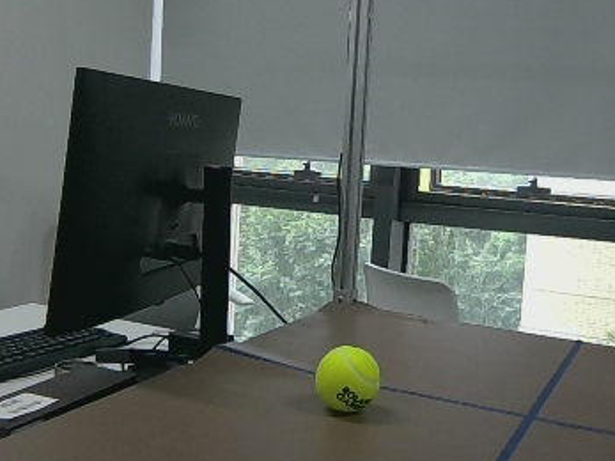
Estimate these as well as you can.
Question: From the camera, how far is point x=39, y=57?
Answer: around 232.8cm

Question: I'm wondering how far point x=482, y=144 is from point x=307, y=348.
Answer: around 154.7cm

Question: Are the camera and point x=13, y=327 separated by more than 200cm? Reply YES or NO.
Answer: NO

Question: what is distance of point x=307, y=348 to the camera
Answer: around 109.5cm

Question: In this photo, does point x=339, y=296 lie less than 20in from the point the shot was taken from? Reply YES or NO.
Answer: NO

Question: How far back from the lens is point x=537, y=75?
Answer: around 239.9cm

